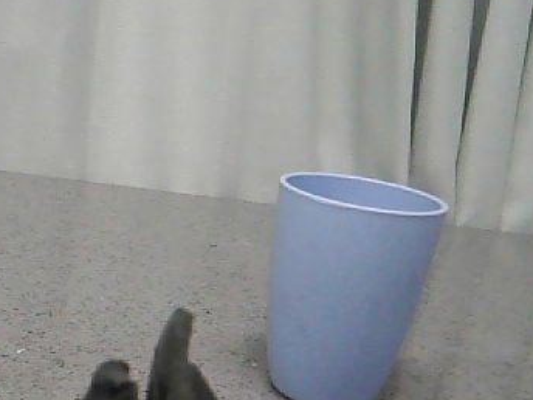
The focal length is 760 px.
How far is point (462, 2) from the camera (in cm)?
74.1
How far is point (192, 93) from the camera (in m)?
0.77
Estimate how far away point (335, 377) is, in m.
0.36
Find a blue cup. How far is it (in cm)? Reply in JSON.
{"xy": [357, 237], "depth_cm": 33.0}
